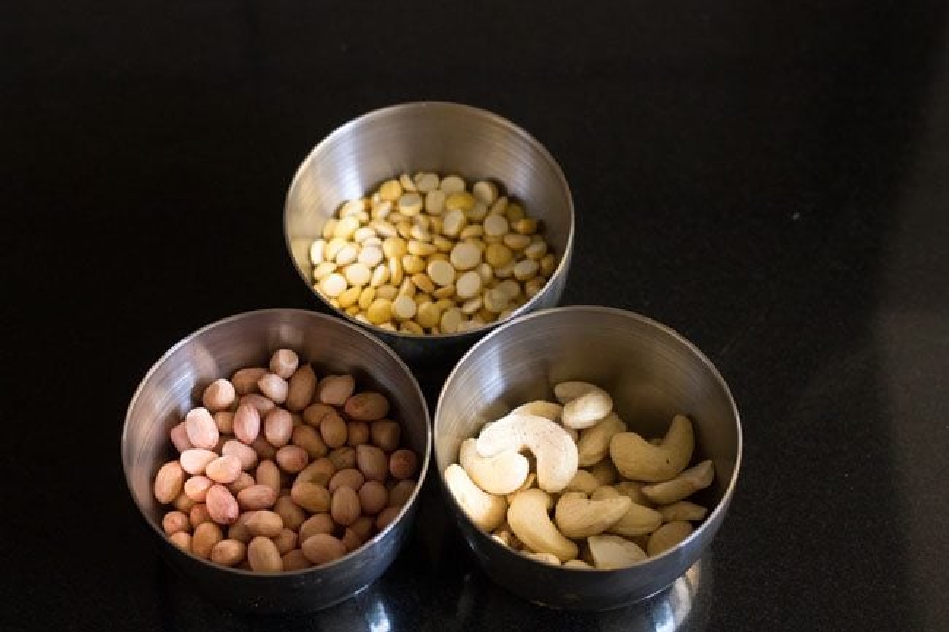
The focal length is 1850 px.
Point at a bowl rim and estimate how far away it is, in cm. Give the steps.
Pixel: (324, 320)
Opposite edges: (123, 422), (429, 451)
Span in pixels = sqrt((429 - 123)**2 + (451 - 422)**2) = 307 px
Real span ~ 8.4 cm
Distance = focal length * real span / span in pixels = 1850 * 8.4 / 307 = 50.6 cm
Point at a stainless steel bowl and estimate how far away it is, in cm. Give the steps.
Pixel: (638, 397)
Opposite edges: (562, 310), (635, 599)
Span in pixels = sqrt((635 - 562)**2 + (599 - 310)**2) = 298 px
Real span ~ 8.6 cm
Distance = focal length * real span / span in pixels = 1850 * 8.6 / 298 = 53.4 cm
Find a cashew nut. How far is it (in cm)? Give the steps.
Pixel: (535, 441)
Opposite edges: (491, 425), (575, 467)
Span in pixels = sqrt((575 - 491)**2 + (467 - 425)**2) = 94 px
Real span ~ 2.7 cm
Distance = focal length * real span / span in pixels = 1850 * 2.7 / 94 = 53.1 cm
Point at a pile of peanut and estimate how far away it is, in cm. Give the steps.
Pixel: (282, 469)
Opposite edges: (156, 498), (408, 448)
Span in pixels = sqrt((408 - 156)**2 + (498 - 448)**2) = 257 px
Real span ~ 7.3 cm
Distance = focal length * real span / span in pixels = 1850 * 7.3 / 257 = 52.5 cm
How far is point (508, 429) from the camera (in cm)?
53.0
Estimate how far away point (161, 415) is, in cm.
53.3
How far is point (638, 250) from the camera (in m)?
0.603
